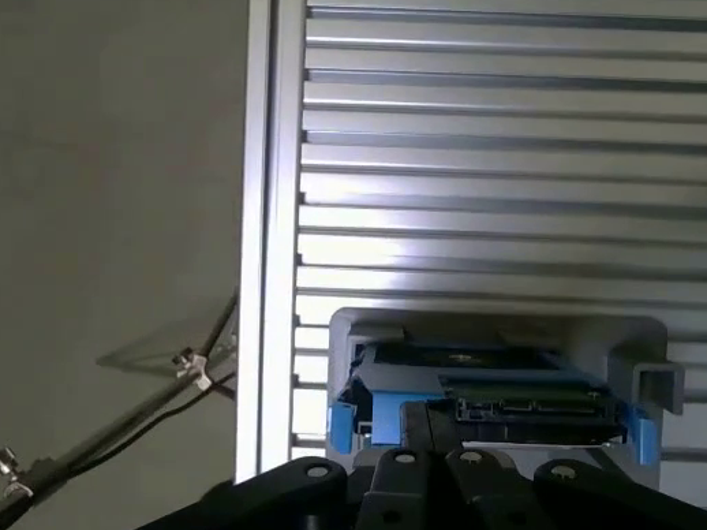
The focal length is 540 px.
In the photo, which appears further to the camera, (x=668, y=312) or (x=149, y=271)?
(x=149, y=271)

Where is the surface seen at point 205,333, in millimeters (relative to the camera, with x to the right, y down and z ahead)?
(-323, 151, 1195)

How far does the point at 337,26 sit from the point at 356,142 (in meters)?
0.076

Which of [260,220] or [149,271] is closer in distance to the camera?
[260,220]

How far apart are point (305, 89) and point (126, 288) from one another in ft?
3.233

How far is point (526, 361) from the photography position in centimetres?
26.6

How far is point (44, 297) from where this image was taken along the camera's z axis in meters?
1.212

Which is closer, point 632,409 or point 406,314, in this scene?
point 632,409

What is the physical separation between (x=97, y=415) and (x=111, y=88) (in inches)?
28.49

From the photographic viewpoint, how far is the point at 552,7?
0.332m

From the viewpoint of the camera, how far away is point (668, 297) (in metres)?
0.335

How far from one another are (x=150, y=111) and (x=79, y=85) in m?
0.167

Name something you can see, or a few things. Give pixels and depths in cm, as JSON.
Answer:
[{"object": "disk", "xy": [493, 391], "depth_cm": 20.9}]

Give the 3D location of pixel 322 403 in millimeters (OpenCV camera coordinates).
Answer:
(-20, 91, 356)

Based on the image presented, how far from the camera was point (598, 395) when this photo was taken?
20.3 centimetres

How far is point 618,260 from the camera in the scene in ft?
1.103

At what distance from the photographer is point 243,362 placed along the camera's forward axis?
35.9 cm

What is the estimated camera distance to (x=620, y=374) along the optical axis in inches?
12.29
